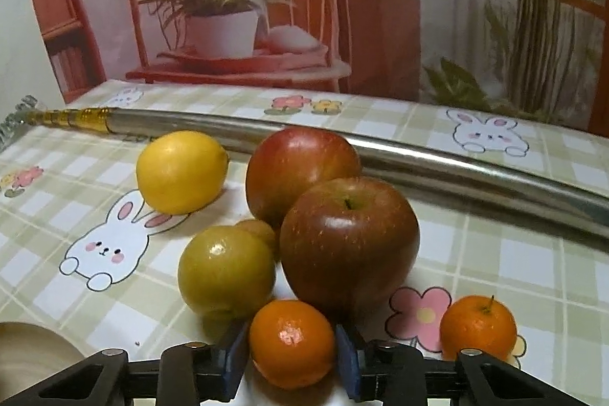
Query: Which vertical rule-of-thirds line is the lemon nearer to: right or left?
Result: Left.
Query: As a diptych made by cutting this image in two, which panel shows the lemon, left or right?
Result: Left.
